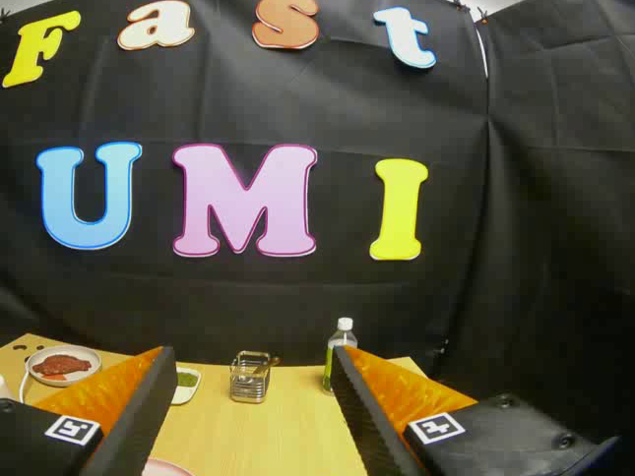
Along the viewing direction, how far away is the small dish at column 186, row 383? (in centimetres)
About 62.9cm.
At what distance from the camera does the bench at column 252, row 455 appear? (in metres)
About 0.431m.
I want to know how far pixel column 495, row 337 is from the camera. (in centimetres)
About 88.4cm.
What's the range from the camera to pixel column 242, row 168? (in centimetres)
About 78.0cm.
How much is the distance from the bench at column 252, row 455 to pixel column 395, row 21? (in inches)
About 55.6in.
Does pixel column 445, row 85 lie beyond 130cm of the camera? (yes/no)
No.
